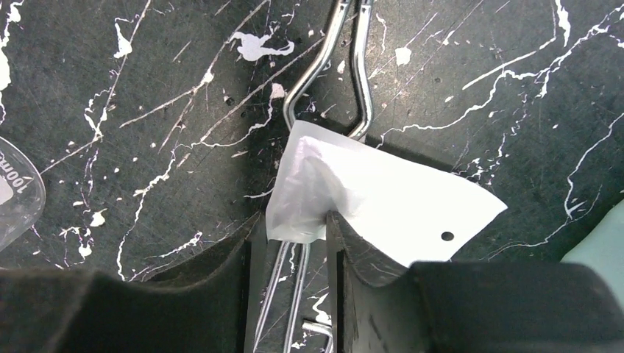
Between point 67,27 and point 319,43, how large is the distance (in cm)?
8.9

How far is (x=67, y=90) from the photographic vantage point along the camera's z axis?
0.121 m

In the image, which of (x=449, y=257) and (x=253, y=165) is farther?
(x=449, y=257)

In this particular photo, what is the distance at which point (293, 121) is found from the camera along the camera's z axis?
130 millimetres

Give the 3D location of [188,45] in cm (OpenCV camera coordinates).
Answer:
(-4.5, -4.9, 11.5)

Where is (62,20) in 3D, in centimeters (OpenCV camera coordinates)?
(-8.7, -5.5, 11.0)

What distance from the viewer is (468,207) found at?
145 millimetres

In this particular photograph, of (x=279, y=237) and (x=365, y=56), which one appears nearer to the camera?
(x=365, y=56)

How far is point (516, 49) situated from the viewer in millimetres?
120

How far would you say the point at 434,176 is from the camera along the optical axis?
0.138 m

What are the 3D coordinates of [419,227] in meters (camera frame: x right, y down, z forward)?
(0.050, 0.022, 0.149)

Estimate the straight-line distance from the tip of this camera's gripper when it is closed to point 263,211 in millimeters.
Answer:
15

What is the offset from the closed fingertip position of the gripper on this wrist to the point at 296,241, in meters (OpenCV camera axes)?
(0.000, 0.012, 0.004)

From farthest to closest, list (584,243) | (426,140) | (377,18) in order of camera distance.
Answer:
(584,243), (426,140), (377,18)

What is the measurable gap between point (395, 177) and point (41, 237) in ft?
0.558

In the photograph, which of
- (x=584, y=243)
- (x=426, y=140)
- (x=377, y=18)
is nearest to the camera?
(x=377, y=18)

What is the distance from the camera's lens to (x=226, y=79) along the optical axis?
12.1 cm

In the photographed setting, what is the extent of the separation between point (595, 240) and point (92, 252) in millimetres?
246

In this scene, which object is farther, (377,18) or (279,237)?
(279,237)

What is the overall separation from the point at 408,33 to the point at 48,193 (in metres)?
0.168

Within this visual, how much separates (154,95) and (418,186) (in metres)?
0.114

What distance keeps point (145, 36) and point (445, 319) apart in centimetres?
12.8

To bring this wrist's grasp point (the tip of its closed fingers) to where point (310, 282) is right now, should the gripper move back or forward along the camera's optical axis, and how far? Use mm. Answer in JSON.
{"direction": "forward", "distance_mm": 24}

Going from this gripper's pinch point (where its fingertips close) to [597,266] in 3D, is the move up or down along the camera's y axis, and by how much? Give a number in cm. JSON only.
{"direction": "down", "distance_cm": 2.2}

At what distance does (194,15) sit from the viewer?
11.0 cm

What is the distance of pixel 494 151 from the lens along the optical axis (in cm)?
14.0

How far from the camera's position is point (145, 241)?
0.156 meters
